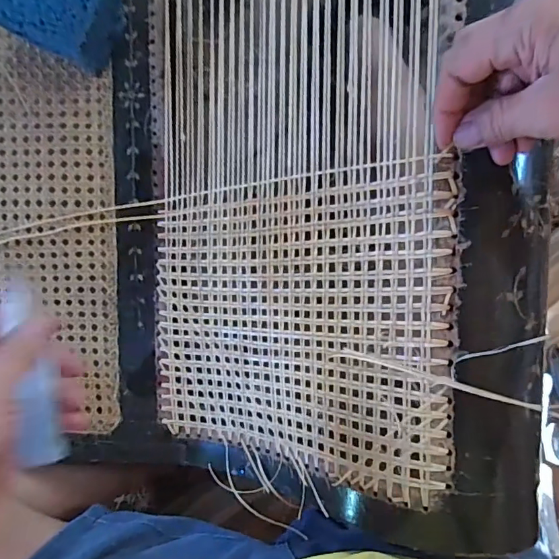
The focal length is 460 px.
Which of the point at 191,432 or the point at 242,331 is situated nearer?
the point at 242,331

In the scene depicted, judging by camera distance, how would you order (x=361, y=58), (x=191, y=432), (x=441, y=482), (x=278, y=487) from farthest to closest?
(x=191, y=432)
(x=278, y=487)
(x=361, y=58)
(x=441, y=482)

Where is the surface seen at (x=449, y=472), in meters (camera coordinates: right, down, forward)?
(0.121, 0.137, 0.305)

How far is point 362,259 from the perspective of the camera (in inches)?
13.80

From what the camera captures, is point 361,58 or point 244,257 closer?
point 361,58

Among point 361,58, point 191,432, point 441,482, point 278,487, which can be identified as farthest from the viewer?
point 191,432

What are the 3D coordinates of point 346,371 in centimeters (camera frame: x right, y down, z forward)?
(5.4, 7.4, 35.8)

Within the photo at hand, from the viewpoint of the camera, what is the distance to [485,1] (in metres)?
0.31

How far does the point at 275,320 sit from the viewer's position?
1.335 ft

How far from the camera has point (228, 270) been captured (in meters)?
0.44

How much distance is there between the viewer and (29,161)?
1.675 ft

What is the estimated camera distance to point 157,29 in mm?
493

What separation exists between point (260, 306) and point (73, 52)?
0.29 m

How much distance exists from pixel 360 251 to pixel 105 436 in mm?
351

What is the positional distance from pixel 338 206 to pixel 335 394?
0.494 feet

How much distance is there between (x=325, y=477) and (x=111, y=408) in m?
0.25

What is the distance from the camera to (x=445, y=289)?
0.31 metres

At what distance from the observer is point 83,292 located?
0.50 metres

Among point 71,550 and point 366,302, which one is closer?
point 366,302

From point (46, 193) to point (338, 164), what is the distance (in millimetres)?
314

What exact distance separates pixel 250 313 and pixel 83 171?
9.11 inches

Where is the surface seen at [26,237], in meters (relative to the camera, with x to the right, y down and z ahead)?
(-0.257, -0.040, 0.511)

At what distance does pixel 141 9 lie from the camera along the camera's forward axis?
494 mm
